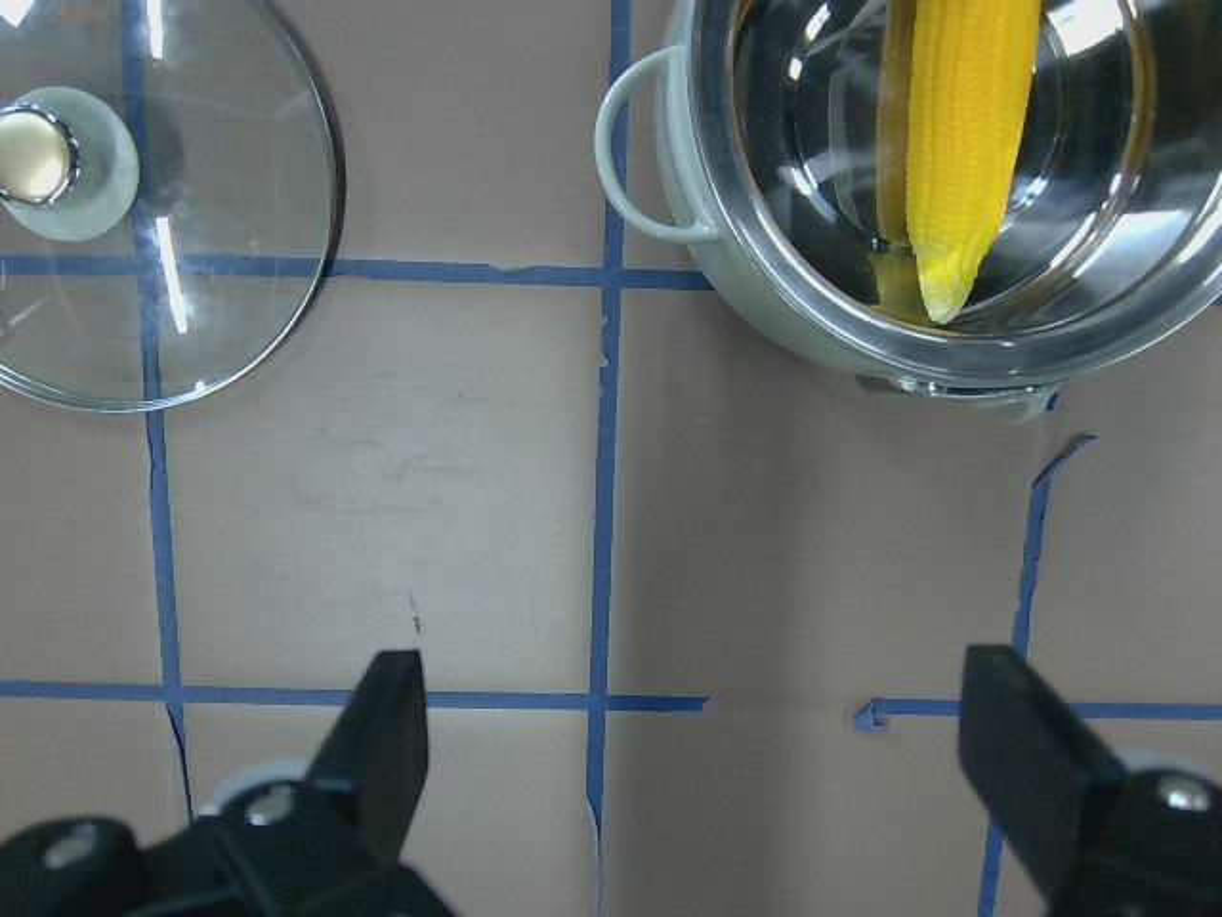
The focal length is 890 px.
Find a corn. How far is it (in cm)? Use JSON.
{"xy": [974, 46], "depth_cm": 35.8}
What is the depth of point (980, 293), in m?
0.419
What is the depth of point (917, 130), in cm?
37.7
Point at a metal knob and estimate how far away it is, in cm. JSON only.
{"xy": [41, 163], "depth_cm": 38.2}
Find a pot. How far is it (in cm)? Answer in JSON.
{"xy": [1104, 258], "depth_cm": 38.4}
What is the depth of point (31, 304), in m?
0.454
